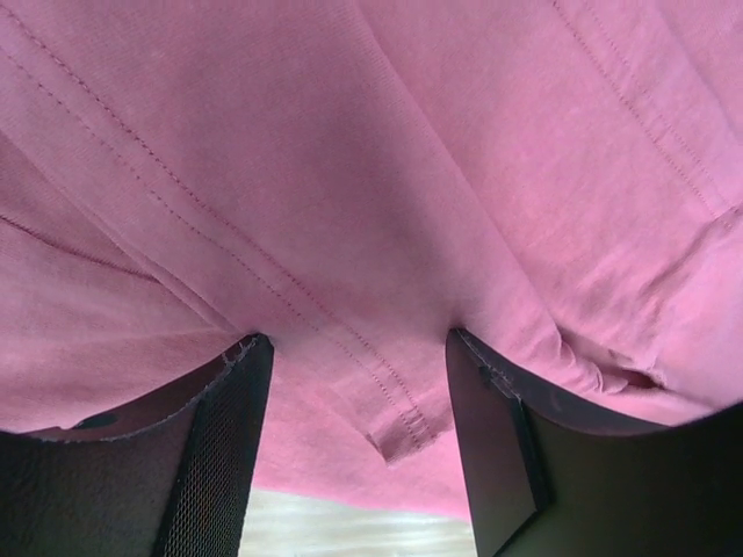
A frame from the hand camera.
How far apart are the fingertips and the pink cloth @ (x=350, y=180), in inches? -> 2.0 inches.
